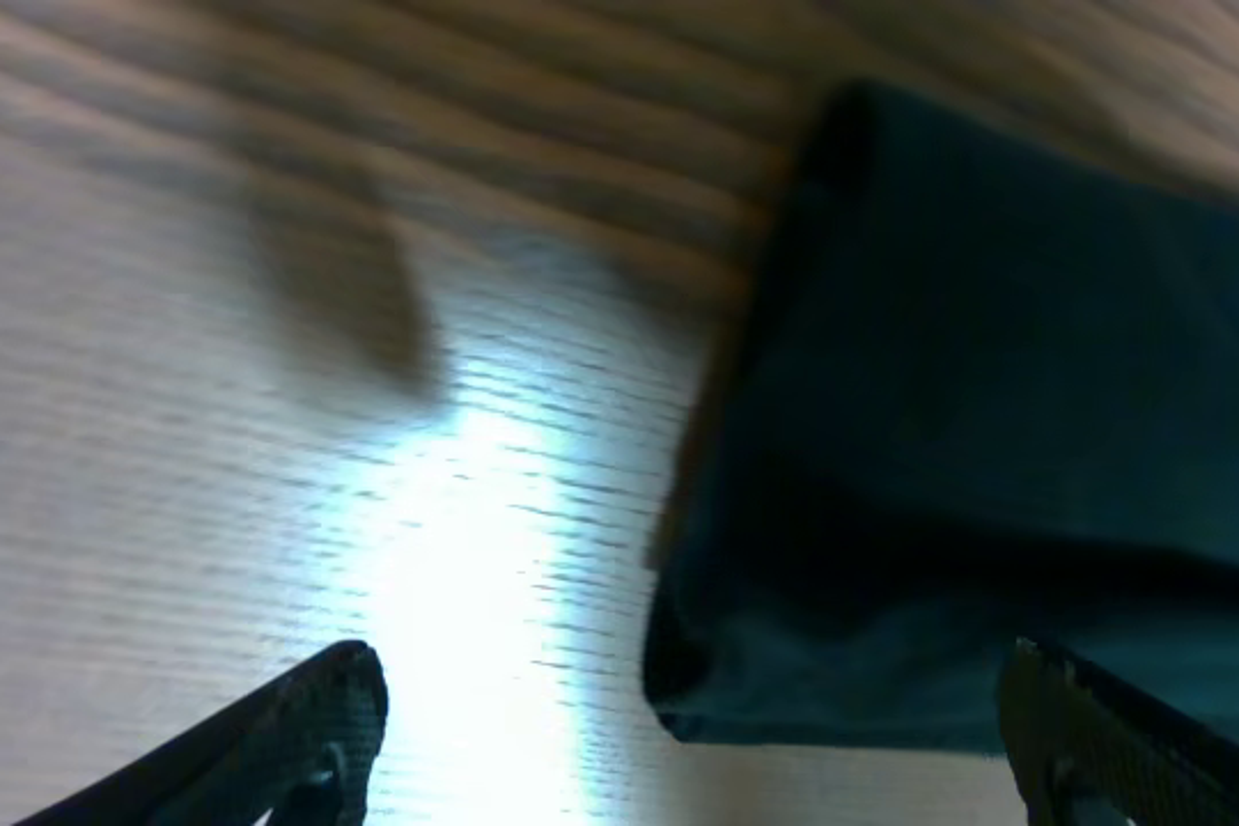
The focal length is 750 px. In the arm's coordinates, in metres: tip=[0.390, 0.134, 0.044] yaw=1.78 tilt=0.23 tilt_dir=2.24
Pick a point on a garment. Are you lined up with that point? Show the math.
Garment: pixel (1068, 439)
Going straight down, the gripper lands at: (634, 492)
Gap right in the image ≈ 0.091 m
Gap up in the image ≈ 0.007 m
Image right, in the arm's axes = (cos(yaw), sin(yaw)) = (cos(1.78), sin(1.78)) = (-0.208, 0.978)
Image up, in the arm's axes = (-sin(yaw), cos(yaw)) = (-0.978, -0.208)
Move = gap right × image right + gap up × image up = 0.091 × (-0.208, 0.978) + 0.007 × (-0.978, -0.208) = (-0.026, 0.088) m
New position = tip + move = (0.390, 0.134) + (-0.026, 0.088) = (0.364, 0.222) m
Length of the move = √((-0.026)² + 0.088²) = 0.092 m
Lined up (within 0.02 m)? 0.092 ≥ 0.02, so no
